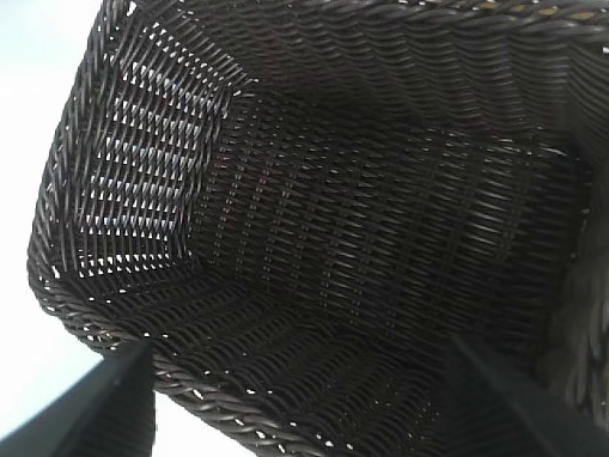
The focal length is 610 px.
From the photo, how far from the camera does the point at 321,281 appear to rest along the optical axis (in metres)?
0.339

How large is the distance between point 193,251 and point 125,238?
44 mm

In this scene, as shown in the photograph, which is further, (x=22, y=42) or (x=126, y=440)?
(x=22, y=42)

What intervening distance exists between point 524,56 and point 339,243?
14.8 cm

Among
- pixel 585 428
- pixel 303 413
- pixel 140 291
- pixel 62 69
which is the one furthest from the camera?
pixel 62 69

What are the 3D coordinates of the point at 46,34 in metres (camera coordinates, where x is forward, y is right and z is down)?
(0.525, -0.222, -0.167)

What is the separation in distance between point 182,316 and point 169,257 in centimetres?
8.1

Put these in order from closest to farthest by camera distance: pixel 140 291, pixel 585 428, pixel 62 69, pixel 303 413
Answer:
pixel 585 428 → pixel 303 413 → pixel 140 291 → pixel 62 69

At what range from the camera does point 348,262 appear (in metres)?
0.335

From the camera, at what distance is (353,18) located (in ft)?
0.810

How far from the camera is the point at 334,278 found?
336 millimetres

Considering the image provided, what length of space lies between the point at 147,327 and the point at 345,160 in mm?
142

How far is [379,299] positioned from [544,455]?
0.241 meters

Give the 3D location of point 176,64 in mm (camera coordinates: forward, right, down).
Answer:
(357, -75, -96)

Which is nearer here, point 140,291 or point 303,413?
point 303,413

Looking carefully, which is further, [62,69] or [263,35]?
[62,69]

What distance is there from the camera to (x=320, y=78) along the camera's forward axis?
0.322m

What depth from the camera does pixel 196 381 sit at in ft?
0.827

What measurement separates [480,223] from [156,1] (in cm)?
20.1

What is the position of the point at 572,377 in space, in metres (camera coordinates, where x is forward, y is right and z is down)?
(0.179, 0.076, 0.042)

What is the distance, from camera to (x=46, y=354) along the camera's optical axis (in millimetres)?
435

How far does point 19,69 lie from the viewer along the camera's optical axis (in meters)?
0.528

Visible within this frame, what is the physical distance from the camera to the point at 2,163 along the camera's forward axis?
50.7 centimetres
